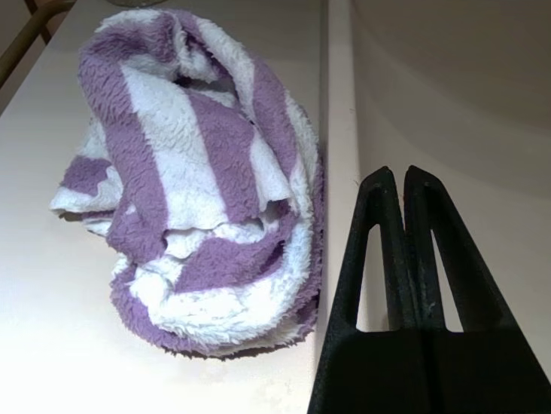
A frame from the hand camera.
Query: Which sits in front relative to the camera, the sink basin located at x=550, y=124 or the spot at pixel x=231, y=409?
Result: spot at pixel x=231, y=409
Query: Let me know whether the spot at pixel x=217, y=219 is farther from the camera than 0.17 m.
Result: Yes.
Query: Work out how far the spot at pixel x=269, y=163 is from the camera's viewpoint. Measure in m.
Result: 0.224
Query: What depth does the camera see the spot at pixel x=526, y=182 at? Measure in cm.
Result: 33.7
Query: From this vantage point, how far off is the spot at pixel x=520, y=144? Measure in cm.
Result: 36.2
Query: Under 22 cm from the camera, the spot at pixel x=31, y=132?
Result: No.
